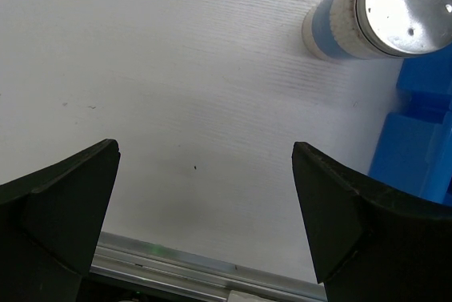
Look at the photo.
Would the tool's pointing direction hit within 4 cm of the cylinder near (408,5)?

No.

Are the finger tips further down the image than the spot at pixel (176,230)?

No.

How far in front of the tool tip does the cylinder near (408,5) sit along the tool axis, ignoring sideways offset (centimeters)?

Roughly 6.4 cm.

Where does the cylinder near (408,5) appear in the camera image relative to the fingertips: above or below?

Above.

